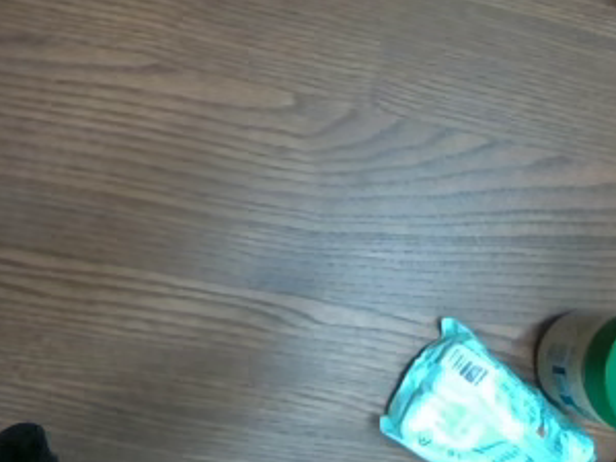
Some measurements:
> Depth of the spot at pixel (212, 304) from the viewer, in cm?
39.8 cm
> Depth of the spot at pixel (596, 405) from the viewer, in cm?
34.4 cm
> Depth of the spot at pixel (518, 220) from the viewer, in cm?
42.2 cm
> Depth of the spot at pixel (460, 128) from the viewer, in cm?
42.5 cm
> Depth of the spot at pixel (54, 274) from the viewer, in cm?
39.2 cm
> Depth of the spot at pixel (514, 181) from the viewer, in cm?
42.5 cm
